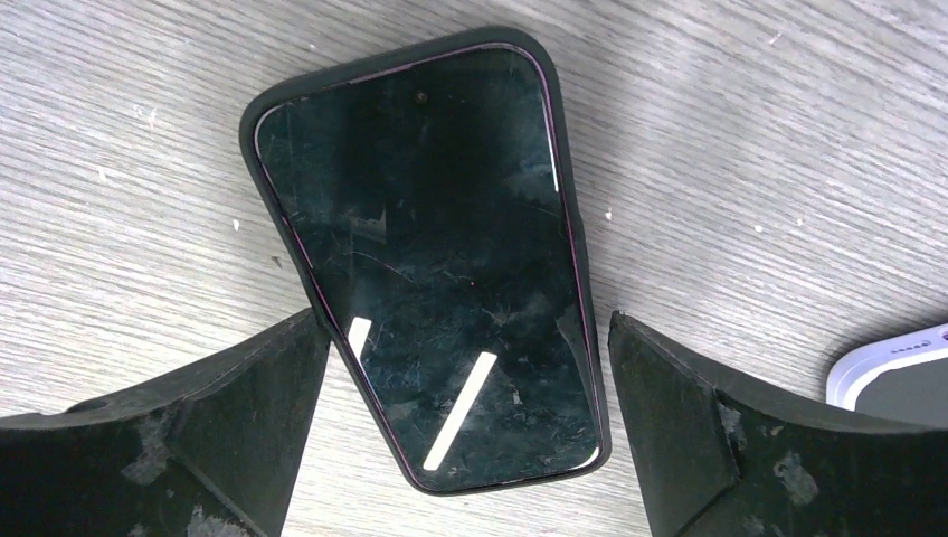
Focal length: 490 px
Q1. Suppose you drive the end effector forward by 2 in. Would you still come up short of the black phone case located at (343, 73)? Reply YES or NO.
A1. NO.

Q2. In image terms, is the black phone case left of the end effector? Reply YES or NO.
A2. YES.

